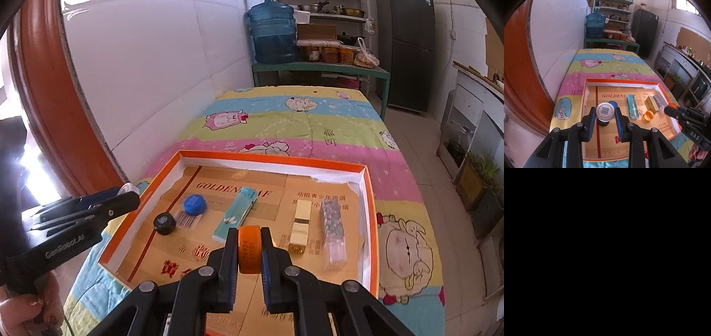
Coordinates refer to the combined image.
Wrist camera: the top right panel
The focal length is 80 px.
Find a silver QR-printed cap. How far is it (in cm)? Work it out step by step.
Position in the image: (605, 112)
Edge pixels: (605, 102), (605, 122)
Span in pixels = 122 - 102 = 20 px
Physical span ≈ 3.1 cm
Depth = focal length · physical span / span in pixels = 80 · 3.1 / 20 = 12.4 cm
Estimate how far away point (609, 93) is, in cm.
26.0
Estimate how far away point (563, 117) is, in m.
0.182
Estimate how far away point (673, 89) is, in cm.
101.0
